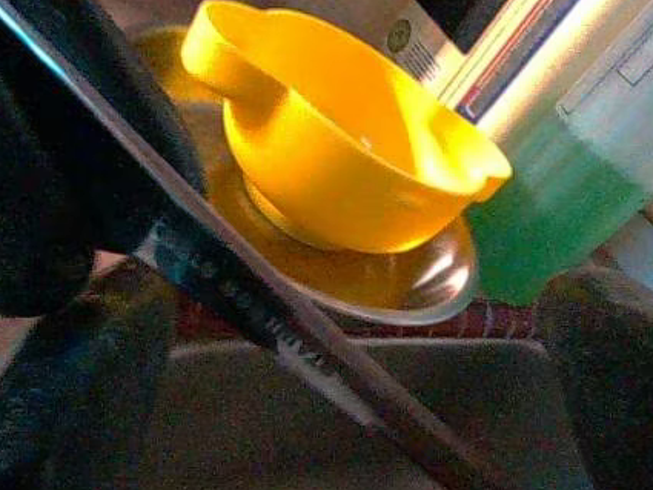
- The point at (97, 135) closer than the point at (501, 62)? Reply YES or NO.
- YES
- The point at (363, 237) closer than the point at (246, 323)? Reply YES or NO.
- NO
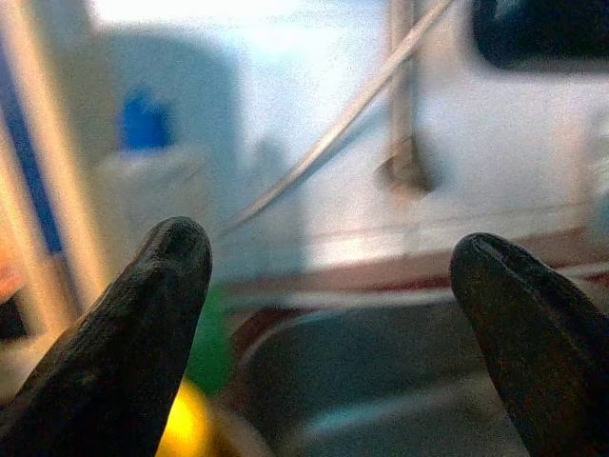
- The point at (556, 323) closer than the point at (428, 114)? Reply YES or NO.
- YES
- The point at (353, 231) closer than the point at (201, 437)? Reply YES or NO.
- NO
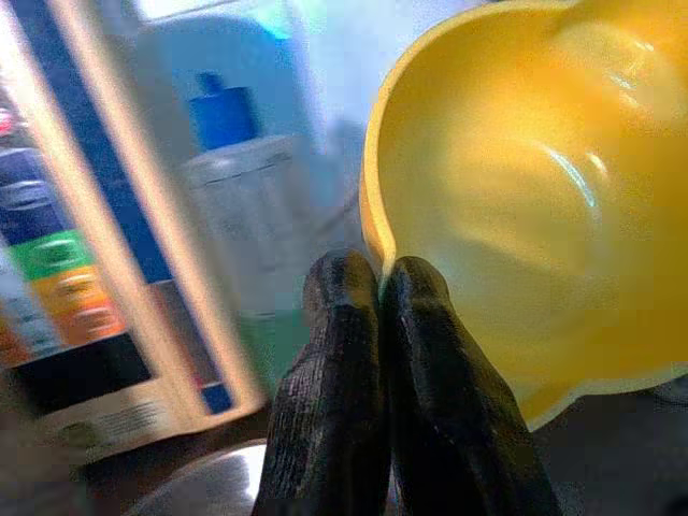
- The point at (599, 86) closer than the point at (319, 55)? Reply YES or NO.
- YES
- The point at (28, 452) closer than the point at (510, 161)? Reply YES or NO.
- NO
